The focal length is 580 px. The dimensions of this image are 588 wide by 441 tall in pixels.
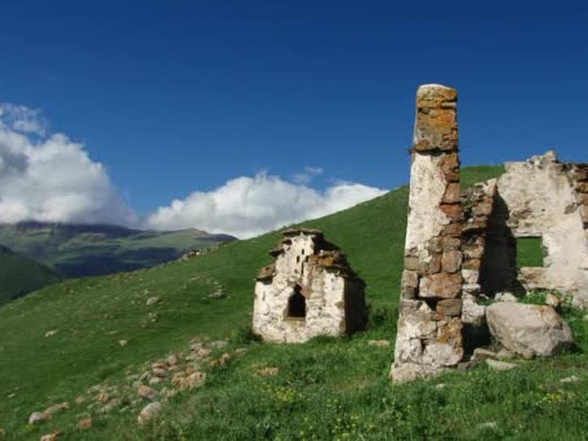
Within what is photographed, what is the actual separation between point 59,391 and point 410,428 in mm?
16315

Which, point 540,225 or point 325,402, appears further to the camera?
point 540,225

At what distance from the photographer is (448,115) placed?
13.6 m

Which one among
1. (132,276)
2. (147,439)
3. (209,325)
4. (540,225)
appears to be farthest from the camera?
(132,276)

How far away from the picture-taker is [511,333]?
42.0 feet

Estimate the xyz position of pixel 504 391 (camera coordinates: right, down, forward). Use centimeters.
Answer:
(328, 266, 893)

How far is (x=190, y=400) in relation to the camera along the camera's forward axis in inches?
494

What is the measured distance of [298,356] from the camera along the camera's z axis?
1647cm

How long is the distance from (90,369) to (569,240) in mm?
18580

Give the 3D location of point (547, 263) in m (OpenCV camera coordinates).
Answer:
(8.53, 1.46, 19.26)

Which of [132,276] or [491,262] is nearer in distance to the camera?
[491,262]

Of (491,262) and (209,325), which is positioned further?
(209,325)

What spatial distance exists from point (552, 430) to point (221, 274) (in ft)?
111

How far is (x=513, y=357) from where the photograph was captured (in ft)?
41.0

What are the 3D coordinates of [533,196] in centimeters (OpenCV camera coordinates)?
(846, -84, 2024)

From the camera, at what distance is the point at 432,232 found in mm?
13438

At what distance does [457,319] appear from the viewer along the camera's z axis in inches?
511

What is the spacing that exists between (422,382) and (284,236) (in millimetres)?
12814

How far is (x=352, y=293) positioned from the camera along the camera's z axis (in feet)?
71.8

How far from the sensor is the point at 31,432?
15.9 m

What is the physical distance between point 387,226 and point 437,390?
1543 inches

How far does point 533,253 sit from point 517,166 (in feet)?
54.2

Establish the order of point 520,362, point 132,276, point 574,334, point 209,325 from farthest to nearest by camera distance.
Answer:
point 132,276, point 209,325, point 574,334, point 520,362
